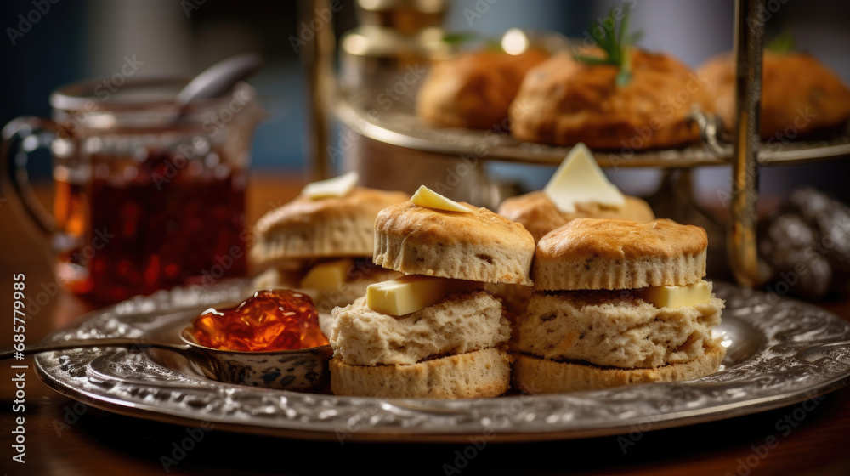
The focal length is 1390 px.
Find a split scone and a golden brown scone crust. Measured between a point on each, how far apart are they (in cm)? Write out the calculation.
Split scone: pixel (617, 307), depth: about 41.7 cm
Golden brown scone crust: pixel (604, 376), depth: about 41.5 cm
Gap across the image: about 2.1 cm
Depth gap = 41.7 - 41.5 = 0.2 cm
Distance = sqrt(gap across the image^2 + depth gap^2) = sqrt(2.1^2 + 0.2^2) = 2.1 cm
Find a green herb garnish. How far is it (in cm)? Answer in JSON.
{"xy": [614, 45], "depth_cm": 56.2}
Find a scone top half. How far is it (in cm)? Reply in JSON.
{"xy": [620, 256], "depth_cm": 41.0}
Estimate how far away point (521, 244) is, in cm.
42.1
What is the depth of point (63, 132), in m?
0.59
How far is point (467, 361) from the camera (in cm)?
42.3
